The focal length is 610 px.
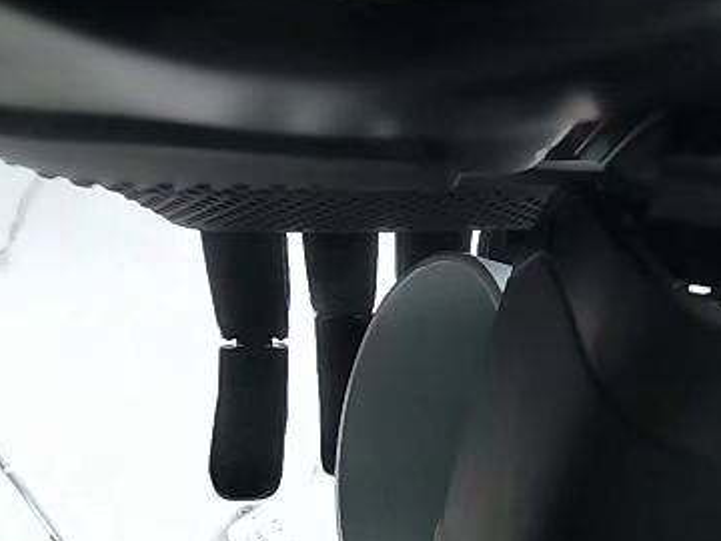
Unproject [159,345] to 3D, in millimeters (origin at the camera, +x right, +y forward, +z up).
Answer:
(-236, 731, -90)

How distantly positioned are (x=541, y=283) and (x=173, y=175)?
4.2cm

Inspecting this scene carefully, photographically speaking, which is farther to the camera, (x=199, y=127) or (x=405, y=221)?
(x=405, y=221)

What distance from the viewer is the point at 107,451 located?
26.59 inches

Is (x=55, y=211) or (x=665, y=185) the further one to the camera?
(x=55, y=211)

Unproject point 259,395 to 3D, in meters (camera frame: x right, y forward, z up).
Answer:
(-0.025, 0.152, -0.032)

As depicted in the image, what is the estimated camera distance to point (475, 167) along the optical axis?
0.202 ft

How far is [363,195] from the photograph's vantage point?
0.078 m

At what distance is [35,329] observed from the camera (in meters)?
0.690

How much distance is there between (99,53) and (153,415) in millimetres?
710

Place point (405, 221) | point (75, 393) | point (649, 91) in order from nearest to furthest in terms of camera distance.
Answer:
1. point (649, 91)
2. point (405, 221)
3. point (75, 393)

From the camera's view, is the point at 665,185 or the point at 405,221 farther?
the point at 405,221

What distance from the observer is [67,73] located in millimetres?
56

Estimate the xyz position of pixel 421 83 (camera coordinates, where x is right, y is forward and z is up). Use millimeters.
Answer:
(5, 52, 16)

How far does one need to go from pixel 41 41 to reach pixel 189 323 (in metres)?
0.726

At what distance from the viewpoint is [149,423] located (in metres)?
0.700

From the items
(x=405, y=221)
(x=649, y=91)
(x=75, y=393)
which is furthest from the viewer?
(x=75, y=393)

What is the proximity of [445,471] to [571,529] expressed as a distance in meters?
0.087

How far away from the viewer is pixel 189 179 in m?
0.072

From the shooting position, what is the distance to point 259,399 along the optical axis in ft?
0.500

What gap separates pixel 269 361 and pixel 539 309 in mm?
104

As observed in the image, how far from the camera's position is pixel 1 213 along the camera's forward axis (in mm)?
716
